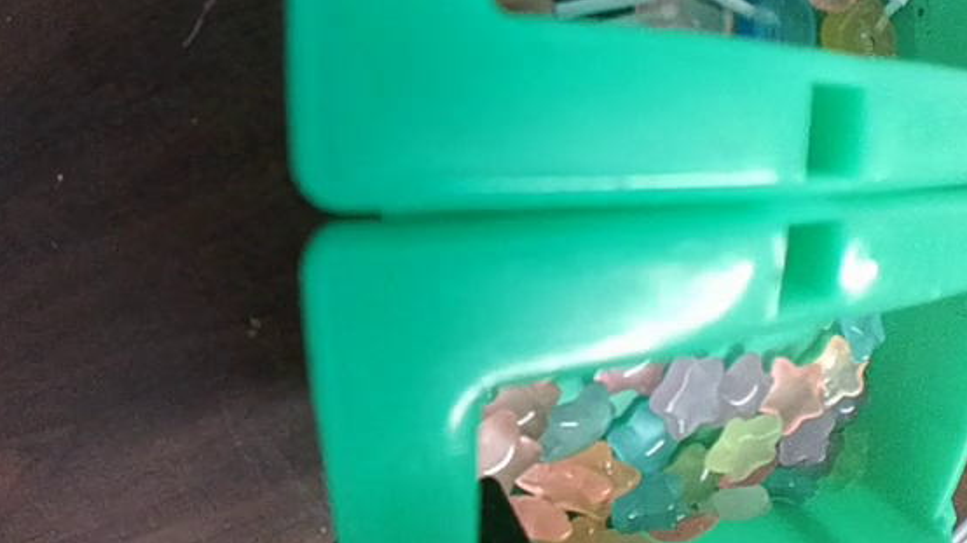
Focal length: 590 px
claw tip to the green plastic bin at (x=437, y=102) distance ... 3.0 in
